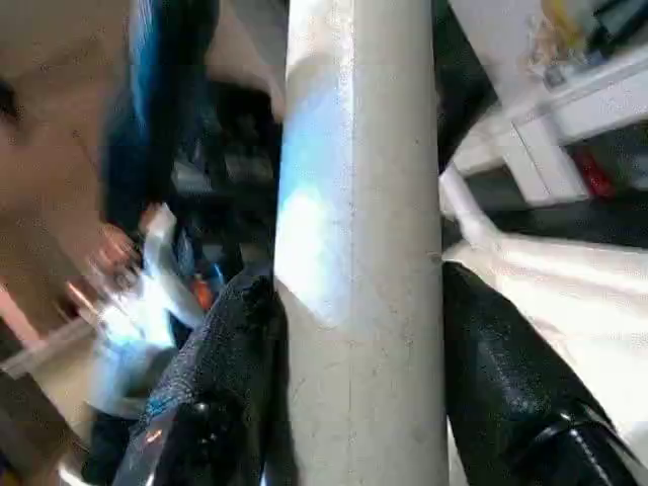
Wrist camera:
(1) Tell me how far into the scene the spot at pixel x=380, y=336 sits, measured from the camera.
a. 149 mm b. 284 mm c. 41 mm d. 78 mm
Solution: d
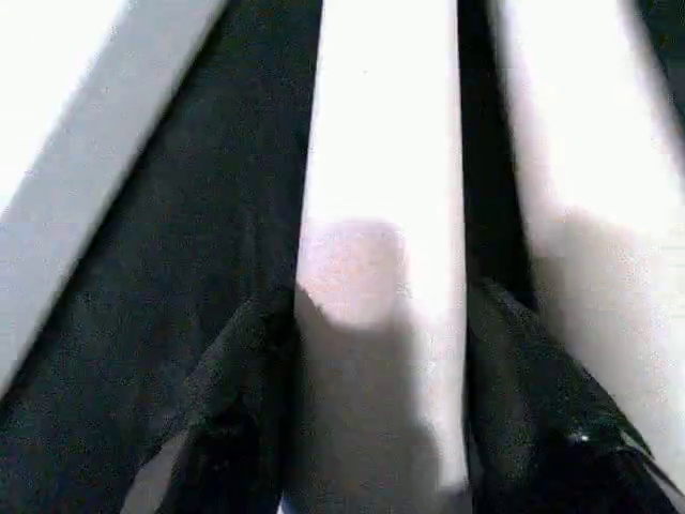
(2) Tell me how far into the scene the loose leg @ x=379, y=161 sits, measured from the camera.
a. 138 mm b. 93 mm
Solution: b
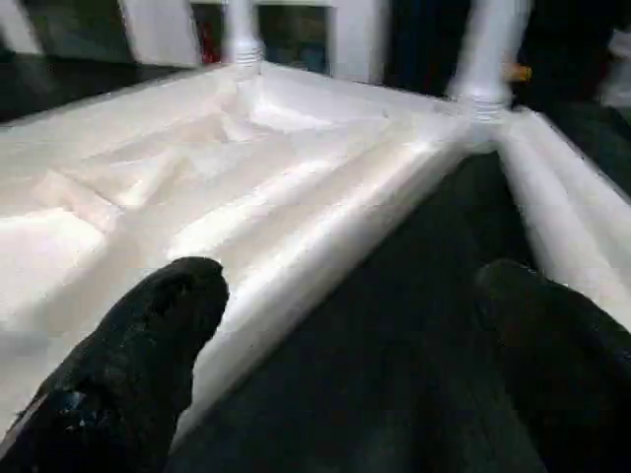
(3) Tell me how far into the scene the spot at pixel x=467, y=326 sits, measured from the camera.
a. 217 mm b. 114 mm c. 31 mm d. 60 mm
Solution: a
